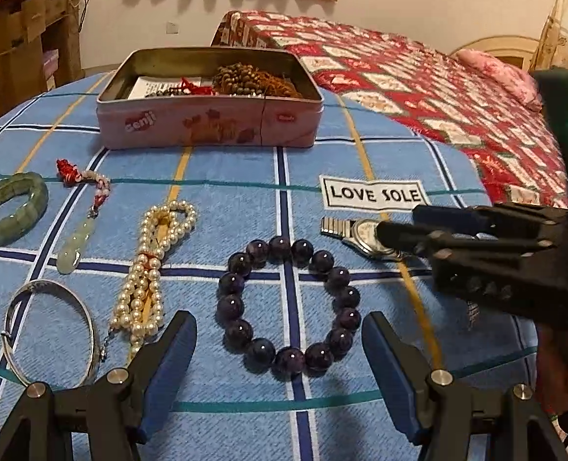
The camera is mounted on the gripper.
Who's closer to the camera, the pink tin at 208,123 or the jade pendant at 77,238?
jade pendant
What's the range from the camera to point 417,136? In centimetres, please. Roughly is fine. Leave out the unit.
31
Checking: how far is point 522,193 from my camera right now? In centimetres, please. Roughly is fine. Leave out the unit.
31
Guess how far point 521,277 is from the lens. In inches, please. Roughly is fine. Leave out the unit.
3
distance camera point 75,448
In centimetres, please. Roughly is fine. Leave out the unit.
8
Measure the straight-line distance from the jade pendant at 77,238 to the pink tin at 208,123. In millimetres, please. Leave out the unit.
137
